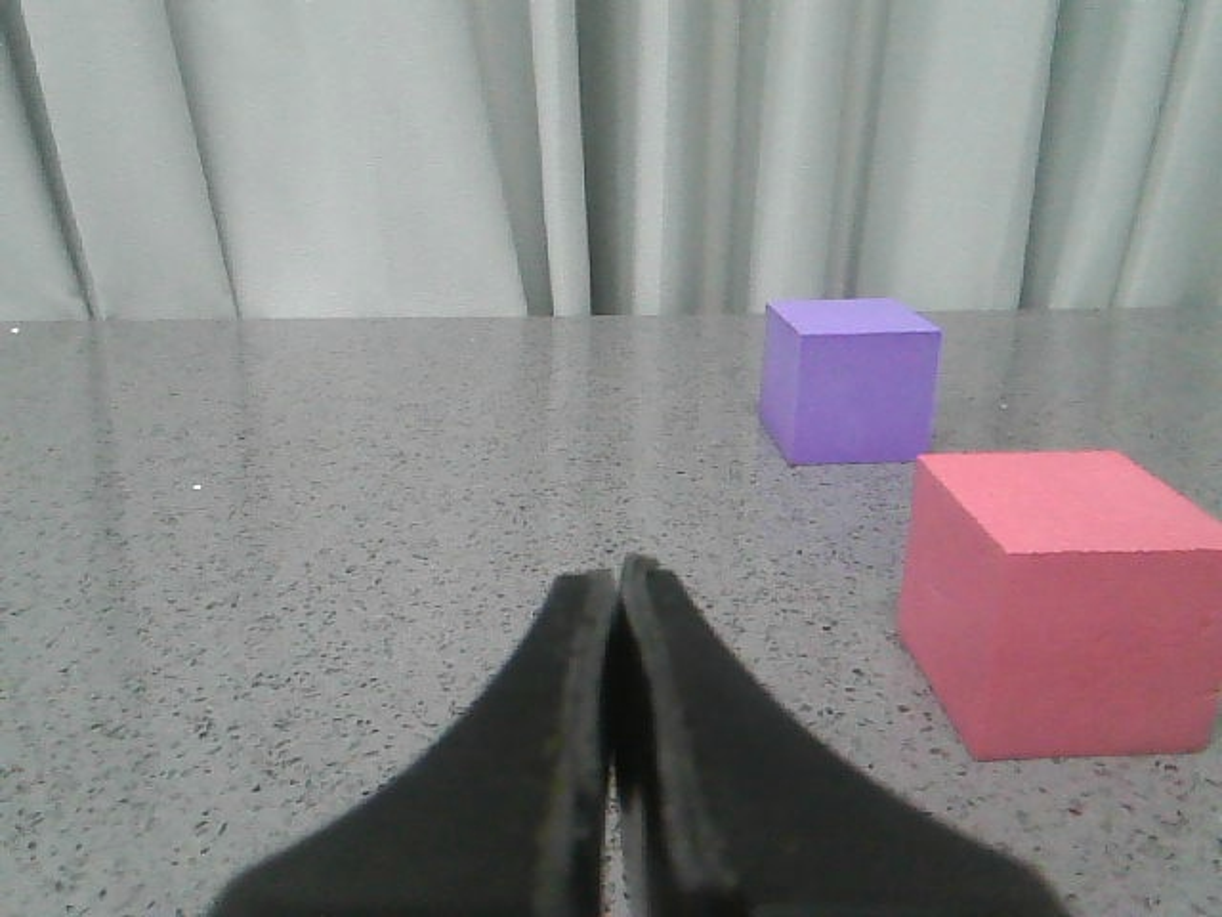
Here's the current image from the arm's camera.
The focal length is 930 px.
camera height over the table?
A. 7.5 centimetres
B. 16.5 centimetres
B.
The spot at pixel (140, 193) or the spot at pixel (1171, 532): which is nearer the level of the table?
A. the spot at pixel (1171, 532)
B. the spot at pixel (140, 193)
A.
